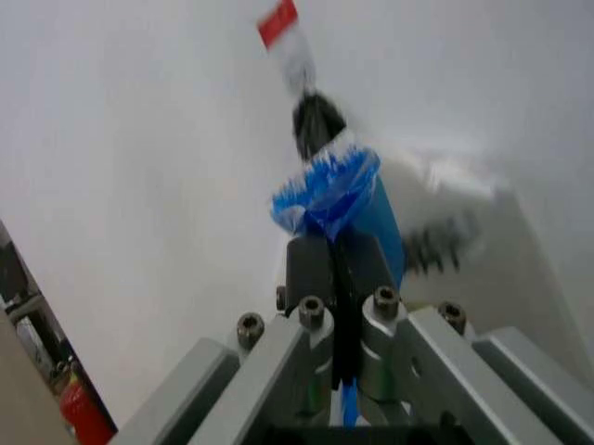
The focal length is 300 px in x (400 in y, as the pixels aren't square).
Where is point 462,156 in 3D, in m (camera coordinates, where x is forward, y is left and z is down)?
(0.321, -0.181, -0.054)

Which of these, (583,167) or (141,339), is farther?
(141,339)

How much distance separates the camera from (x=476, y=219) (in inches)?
11.86

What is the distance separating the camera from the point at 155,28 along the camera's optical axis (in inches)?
16.34

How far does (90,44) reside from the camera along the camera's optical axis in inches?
18.31

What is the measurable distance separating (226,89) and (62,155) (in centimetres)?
38.6

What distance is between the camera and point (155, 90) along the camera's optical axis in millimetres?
444

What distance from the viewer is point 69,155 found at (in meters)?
0.556

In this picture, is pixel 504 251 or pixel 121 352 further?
pixel 121 352

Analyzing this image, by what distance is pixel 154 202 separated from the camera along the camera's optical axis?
50.9 cm

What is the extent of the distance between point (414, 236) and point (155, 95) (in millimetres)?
391

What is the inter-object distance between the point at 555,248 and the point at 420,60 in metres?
0.205

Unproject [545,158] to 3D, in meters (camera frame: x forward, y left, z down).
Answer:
(0.296, -0.250, -0.048)

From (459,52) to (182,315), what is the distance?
1.735 ft

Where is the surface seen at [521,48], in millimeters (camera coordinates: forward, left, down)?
(280, -214, -124)

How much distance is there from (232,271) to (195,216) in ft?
0.292

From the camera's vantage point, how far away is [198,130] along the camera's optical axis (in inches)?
17.19

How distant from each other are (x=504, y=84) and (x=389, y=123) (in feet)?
0.364

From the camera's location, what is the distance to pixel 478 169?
0.311 m

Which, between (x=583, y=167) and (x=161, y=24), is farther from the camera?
(x=161, y=24)

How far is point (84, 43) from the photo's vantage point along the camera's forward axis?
468 millimetres

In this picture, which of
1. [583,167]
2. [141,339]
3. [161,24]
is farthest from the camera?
[141,339]

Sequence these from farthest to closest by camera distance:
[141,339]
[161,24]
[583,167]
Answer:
[141,339]
[161,24]
[583,167]
